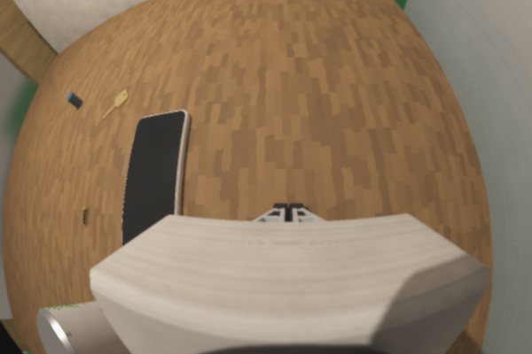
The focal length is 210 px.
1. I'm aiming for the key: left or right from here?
left
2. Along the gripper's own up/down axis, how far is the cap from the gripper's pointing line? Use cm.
12.9 centimetres up
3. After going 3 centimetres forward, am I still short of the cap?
yes
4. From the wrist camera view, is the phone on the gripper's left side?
yes
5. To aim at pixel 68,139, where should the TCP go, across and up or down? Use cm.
37.1 centimetres left, 6.1 centimetres up
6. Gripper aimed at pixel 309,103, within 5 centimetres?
no
